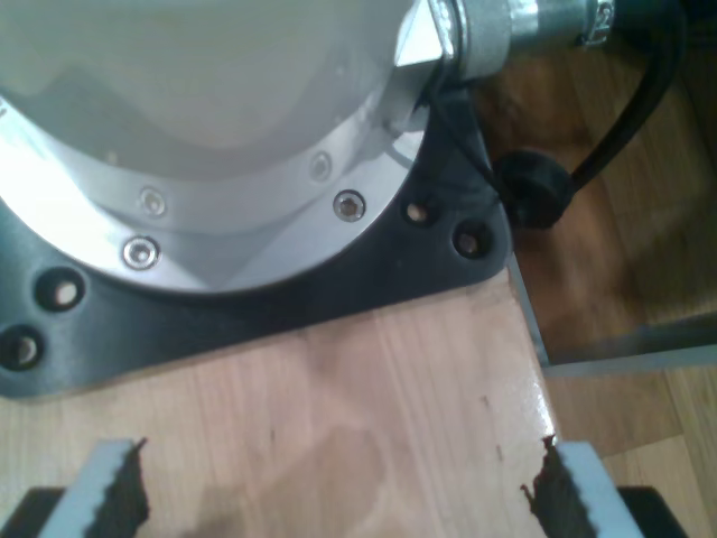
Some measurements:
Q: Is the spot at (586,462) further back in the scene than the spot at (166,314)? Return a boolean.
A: false
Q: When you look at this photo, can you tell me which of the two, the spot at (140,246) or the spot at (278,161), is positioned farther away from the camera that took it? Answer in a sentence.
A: As for the spot at (140,246) and the spot at (278,161), the farther away is the spot at (140,246).
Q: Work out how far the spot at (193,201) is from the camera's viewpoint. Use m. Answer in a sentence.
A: The spot at (193,201) lies at roughly 0.110 metres from the camera.
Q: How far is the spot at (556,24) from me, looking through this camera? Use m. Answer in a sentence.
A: The camera sees the spot at (556,24) at a depth of 0.163 metres.
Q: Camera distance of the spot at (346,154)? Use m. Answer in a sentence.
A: By my estimate, the spot at (346,154) is 0.118 metres from the camera.
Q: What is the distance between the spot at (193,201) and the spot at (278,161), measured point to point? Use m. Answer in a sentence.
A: The spot at (193,201) and the spot at (278,161) sit about 0.017 metres from each other.
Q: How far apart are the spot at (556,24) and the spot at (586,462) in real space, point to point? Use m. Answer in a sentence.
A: The segment joining the spot at (556,24) and the spot at (586,462) has a length of 0.102 metres.
